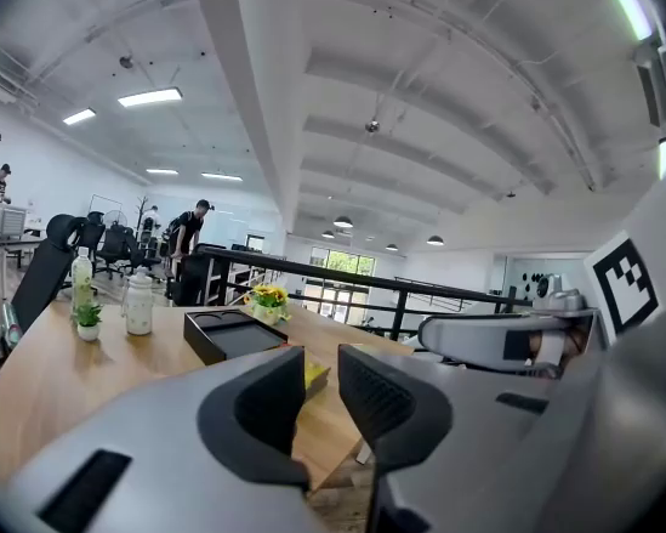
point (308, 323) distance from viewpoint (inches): 33.6
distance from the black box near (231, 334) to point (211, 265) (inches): 37.7
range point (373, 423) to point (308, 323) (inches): 32.2
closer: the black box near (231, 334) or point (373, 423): point (373, 423)
